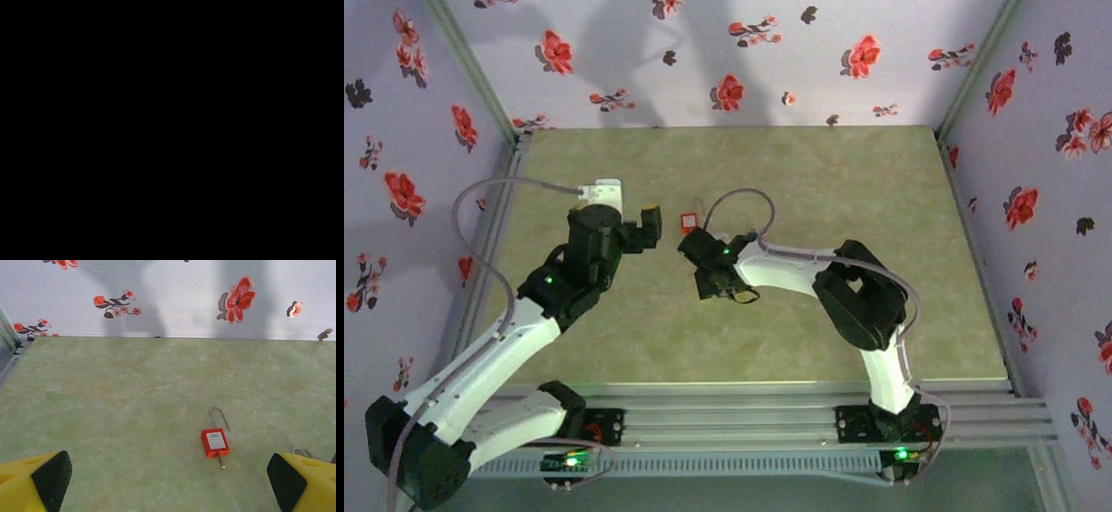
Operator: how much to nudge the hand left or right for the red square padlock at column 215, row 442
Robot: Right by 78 millimeters.
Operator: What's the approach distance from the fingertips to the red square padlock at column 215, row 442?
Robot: Approx. 197 millimeters.
